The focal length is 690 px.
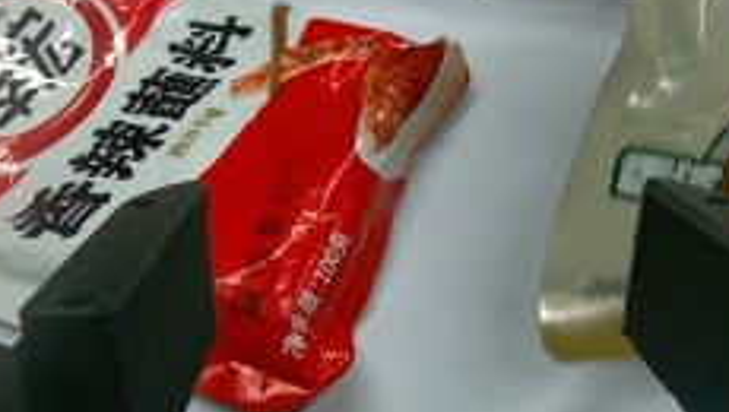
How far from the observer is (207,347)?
10.3 cm

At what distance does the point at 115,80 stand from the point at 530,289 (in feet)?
0.507

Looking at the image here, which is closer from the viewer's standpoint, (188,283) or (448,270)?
(188,283)

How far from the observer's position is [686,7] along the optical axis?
0.507 ft

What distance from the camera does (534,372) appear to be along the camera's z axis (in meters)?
0.176

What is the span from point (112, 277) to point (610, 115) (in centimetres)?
12.1

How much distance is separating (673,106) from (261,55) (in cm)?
14.0

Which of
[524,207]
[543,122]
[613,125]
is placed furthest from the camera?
[543,122]

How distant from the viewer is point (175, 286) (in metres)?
0.091

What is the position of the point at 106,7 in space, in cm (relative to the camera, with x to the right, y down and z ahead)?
(-9.3, -7.1, 25.5)

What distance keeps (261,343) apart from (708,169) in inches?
4.47

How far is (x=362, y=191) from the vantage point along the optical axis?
0.192m

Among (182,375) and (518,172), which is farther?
(518,172)

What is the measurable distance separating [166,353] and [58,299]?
0.056ft

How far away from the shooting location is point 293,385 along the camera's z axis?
6.50 inches

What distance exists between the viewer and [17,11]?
0.245 m

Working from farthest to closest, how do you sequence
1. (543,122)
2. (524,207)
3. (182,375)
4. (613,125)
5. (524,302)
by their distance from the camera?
(543,122)
(524,207)
(524,302)
(613,125)
(182,375)

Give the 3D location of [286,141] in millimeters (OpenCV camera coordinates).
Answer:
(-23, -19, 207)

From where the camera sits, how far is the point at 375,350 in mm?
180

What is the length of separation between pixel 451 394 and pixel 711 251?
0.316ft

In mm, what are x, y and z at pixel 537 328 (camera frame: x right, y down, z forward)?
(47, 33, 184)

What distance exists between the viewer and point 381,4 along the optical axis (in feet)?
0.914

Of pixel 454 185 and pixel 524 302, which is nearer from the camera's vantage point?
pixel 524 302
